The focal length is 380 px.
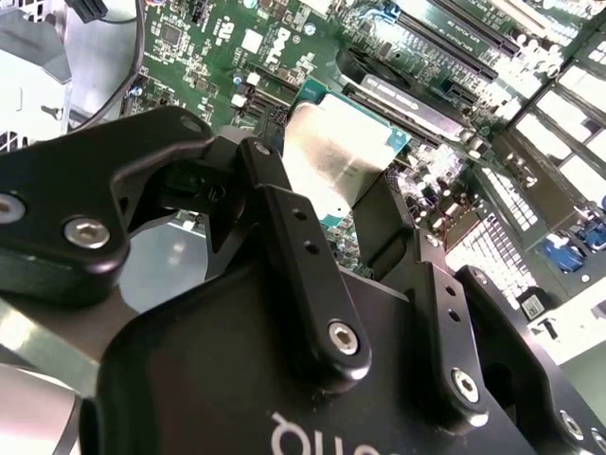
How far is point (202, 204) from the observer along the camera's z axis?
0.110 meters

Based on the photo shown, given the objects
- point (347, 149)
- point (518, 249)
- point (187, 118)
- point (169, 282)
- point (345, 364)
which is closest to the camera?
point (345, 364)

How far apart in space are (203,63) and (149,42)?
40 millimetres

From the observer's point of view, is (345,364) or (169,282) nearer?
(345,364)

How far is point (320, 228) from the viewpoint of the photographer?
0.299 feet

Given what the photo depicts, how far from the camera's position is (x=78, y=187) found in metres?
0.069

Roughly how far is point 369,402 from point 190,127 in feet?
0.269

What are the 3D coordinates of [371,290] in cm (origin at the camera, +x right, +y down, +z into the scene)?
(1.8, 1.6, 9.5)

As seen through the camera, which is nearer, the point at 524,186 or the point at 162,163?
the point at 162,163

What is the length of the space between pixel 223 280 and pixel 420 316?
49mm

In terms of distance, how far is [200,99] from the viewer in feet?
0.971

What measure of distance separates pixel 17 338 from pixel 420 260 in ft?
0.322

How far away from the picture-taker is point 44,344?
60 mm

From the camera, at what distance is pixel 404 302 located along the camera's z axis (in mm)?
98

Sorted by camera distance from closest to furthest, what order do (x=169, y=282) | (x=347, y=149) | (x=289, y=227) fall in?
(x=289, y=227) < (x=347, y=149) < (x=169, y=282)

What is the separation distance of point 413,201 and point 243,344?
0.312 metres

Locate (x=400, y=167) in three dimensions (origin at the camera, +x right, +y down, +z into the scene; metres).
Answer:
(0.084, -0.050, 0.317)

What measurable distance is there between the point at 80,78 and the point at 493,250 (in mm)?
361

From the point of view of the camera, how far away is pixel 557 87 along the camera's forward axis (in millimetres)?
278

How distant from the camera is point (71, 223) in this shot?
63mm

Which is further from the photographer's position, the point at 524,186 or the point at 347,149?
the point at 524,186

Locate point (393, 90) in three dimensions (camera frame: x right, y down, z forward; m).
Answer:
(0.054, -0.080, 0.220)

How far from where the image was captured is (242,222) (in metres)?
0.100
